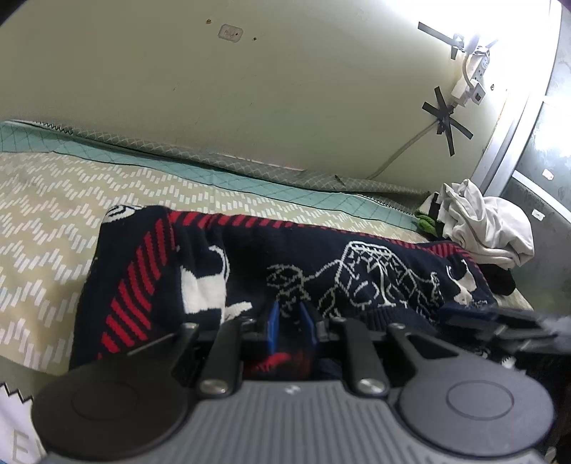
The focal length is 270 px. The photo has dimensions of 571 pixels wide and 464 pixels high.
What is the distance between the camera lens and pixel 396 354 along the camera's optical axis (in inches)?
3.02

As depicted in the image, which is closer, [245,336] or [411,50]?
[245,336]

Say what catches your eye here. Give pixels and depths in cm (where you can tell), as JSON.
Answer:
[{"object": "sweater", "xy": [357, 271], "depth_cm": 17.8}, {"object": "zigzag bedspread", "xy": [54, 214]}, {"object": "wall", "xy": [286, 89], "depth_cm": 38.8}]

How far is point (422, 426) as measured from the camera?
0.042 meters

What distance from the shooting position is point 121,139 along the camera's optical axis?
31.3cm

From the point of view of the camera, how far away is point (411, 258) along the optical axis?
0.218 metres

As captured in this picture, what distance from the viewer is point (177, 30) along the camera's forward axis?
265mm

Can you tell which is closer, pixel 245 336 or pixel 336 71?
pixel 245 336

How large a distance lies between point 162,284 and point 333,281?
0.332ft

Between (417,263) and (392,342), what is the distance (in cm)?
15.5

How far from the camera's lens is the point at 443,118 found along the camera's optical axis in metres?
0.508

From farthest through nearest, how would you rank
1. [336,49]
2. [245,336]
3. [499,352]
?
1. [336,49]
2. [499,352]
3. [245,336]

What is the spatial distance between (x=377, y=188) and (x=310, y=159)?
0.501 feet

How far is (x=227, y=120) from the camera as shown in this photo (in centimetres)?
38.8

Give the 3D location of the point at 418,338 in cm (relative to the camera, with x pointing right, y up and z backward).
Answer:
(4.5, -3.3, -8.3)

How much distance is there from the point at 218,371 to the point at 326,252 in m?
0.120

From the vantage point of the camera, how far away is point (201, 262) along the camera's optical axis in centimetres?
13.9

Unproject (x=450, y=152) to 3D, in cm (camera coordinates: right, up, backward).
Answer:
(41.9, 24.5, -58.0)
